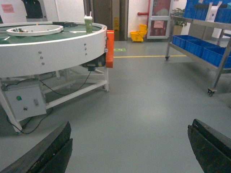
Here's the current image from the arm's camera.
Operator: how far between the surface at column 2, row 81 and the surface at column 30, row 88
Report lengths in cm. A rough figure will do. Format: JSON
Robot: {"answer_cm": 28}
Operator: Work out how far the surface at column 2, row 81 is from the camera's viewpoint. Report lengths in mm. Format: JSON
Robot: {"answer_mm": 1276}
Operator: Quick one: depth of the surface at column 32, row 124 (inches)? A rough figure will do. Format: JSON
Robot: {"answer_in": 60}
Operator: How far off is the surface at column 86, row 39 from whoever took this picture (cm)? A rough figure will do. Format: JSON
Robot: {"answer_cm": 131}
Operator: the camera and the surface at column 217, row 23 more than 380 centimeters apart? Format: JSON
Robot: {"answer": false}
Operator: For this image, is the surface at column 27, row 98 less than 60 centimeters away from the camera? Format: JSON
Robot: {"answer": false}
